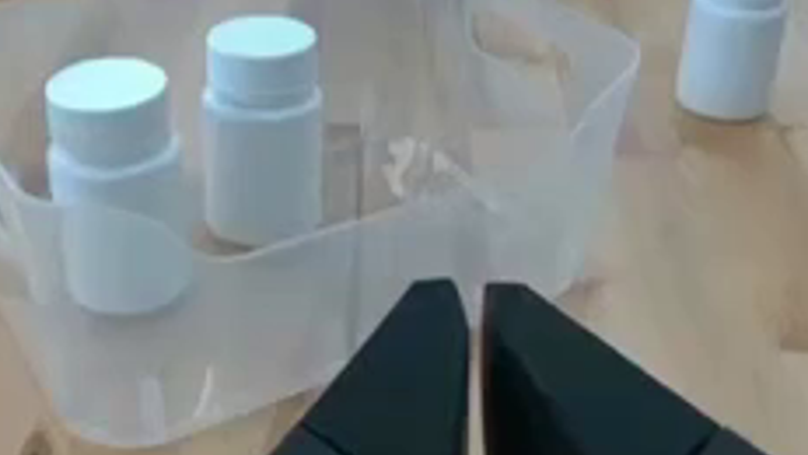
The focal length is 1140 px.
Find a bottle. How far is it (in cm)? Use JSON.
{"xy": [264, 57], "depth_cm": 35.9}
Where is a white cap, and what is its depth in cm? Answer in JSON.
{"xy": [106, 92], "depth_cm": 32.3}
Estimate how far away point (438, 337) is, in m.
0.092
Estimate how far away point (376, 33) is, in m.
0.454
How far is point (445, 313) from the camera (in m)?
0.099
